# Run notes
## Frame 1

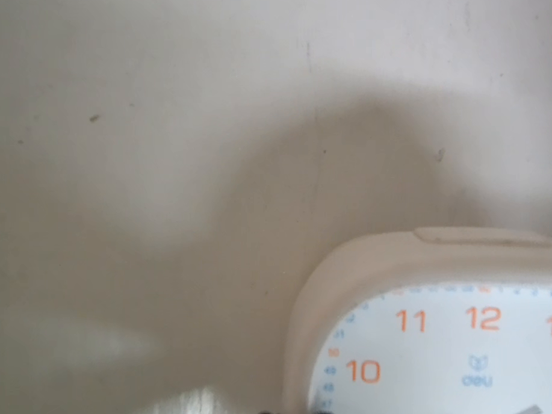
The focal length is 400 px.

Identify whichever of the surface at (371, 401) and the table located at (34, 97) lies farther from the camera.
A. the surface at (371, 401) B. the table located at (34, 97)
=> A
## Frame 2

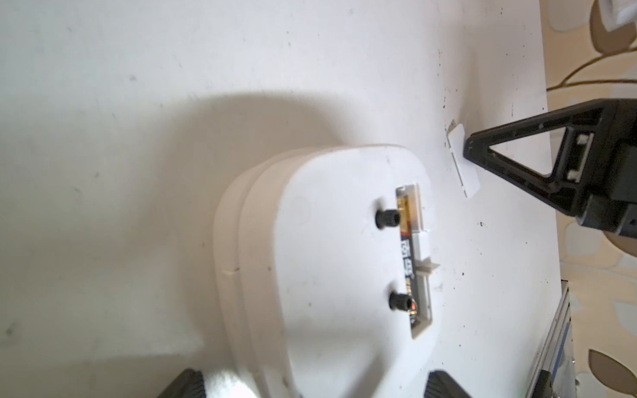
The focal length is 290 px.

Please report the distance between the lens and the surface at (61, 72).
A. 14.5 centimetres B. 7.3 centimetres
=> B
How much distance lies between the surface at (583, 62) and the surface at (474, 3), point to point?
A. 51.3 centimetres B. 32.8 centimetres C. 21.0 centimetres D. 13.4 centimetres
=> B
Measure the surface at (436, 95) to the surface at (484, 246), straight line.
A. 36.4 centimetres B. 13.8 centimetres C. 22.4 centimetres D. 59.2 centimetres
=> B
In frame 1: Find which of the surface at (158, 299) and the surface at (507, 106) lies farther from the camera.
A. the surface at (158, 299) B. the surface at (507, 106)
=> B
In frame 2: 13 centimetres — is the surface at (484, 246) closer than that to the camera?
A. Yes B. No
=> B
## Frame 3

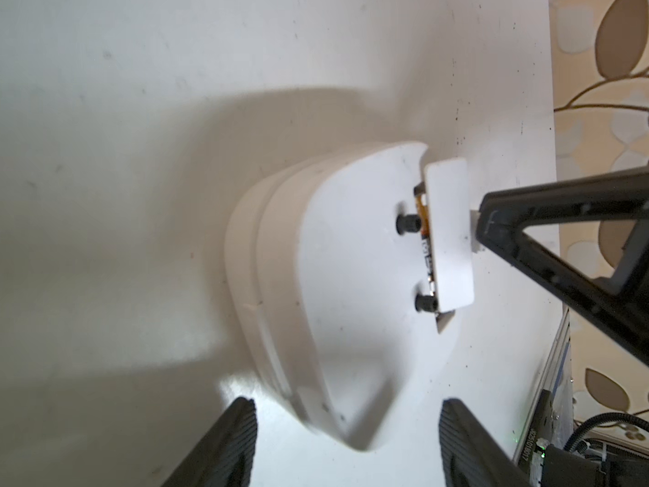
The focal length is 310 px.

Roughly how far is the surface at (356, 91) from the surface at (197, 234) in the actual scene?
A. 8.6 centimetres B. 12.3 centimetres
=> A
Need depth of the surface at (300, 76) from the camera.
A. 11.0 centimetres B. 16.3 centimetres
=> A
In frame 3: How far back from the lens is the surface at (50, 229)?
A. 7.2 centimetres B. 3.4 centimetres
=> A
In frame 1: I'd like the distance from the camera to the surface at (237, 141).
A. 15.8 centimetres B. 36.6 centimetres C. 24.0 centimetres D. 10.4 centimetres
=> D
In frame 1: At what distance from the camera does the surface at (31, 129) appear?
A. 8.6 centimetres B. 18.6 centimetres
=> A
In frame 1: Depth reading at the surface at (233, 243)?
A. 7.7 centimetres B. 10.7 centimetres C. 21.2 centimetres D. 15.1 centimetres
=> B
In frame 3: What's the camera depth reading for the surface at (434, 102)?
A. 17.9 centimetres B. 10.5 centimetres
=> A
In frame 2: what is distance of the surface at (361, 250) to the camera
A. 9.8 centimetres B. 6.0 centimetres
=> A
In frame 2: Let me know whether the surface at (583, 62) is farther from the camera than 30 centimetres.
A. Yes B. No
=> A
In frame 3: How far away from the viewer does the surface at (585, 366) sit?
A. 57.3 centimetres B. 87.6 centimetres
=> A
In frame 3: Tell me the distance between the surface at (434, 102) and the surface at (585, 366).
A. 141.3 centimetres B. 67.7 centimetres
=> B
